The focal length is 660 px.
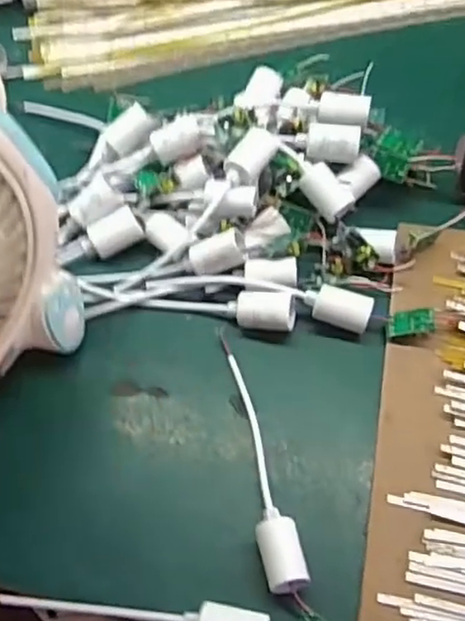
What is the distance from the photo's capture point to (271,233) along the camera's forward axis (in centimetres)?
55.9

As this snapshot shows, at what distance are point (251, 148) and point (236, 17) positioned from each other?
0.267m

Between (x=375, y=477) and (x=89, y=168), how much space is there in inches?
14.91

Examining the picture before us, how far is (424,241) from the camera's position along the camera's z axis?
0.554 meters

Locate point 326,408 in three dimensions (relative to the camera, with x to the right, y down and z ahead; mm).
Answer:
(72, 76, 499)

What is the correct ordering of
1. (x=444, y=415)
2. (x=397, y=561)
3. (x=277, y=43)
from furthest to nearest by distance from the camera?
(x=277, y=43) → (x=444, y=415) → (x=397, y=561)

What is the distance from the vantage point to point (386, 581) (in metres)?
0.417

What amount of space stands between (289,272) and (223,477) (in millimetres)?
179

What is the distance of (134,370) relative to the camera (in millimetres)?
530

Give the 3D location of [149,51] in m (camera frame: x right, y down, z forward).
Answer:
(-0.089, -0.276, 0.738)

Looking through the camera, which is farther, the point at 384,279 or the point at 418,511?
the point at 384,279

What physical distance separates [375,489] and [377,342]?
0.407ft

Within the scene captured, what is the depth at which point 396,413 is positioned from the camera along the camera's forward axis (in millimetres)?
482

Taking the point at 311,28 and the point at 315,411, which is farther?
the point at 311,28

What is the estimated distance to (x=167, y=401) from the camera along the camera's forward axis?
0.509 m

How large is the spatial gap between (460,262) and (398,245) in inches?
2.08

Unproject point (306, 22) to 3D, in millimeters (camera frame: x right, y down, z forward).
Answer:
(81, -311, 747)

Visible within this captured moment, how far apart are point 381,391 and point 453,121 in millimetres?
311

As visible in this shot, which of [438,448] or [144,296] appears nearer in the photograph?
[438,448]

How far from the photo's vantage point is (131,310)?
0.559 m

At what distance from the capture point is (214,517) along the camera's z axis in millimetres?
459

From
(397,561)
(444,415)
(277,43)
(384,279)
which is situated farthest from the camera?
(277,43)

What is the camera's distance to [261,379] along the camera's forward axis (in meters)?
0.514
